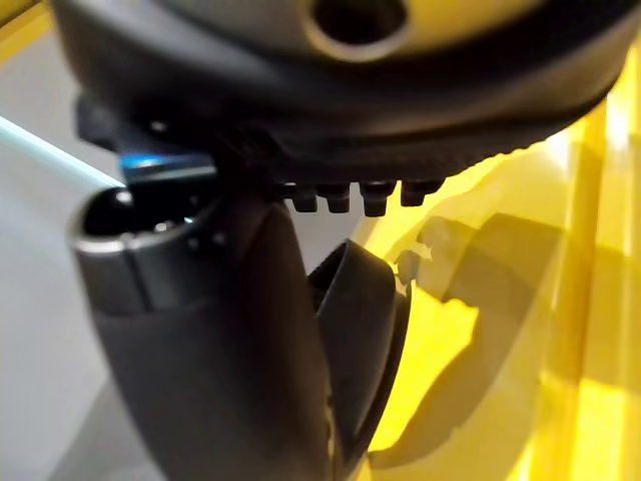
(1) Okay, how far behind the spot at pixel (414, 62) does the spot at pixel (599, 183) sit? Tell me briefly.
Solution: 49 millimeters farther.
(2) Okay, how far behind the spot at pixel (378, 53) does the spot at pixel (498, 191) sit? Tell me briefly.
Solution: 83 millimeters farther.
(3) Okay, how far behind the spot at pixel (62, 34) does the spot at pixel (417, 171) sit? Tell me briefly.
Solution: 21 millimeters farther.
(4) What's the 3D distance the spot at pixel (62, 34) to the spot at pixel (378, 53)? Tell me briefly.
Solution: Close to 53 millimeters.
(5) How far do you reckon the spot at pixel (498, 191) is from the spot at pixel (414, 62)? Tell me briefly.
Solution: Estimated: 102 millimeters.
